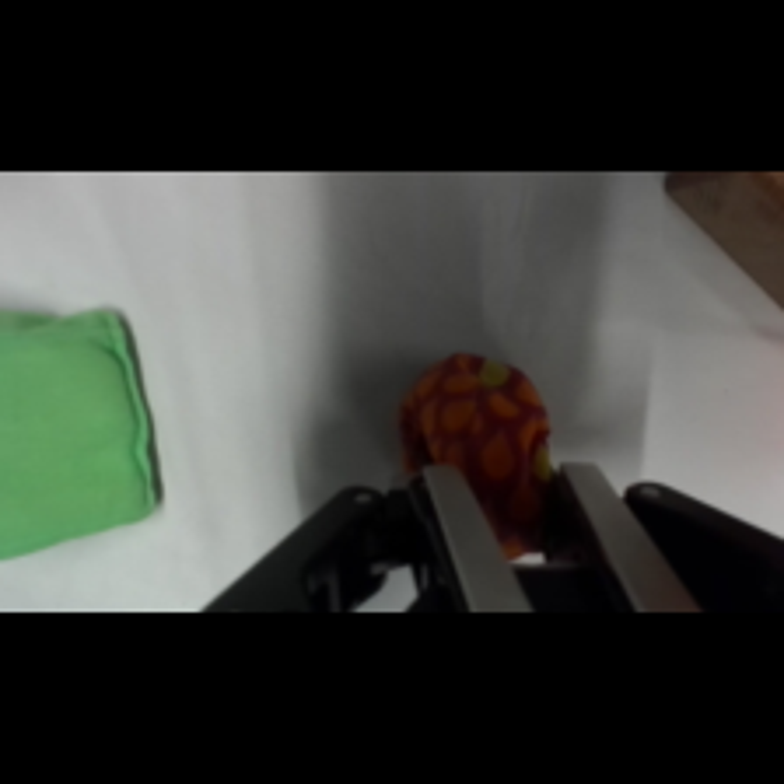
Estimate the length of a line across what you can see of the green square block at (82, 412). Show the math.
Real size ~ 8.1 cm
Opposite edges: (82, 313), (82, 533)
Apparent size = 533 - 313 = 220 px
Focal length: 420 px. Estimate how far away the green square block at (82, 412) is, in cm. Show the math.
Depth = focal length * real size / apparent size = 420 * 8.1 / 220 = 15.5 cm
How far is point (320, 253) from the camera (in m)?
0.156
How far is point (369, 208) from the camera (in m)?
0.152
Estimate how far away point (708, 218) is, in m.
0.147
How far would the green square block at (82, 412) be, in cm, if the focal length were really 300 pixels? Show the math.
Depth = focal length * real size / apparent size = 300 * 8.1 / 220 = 11.0 cm
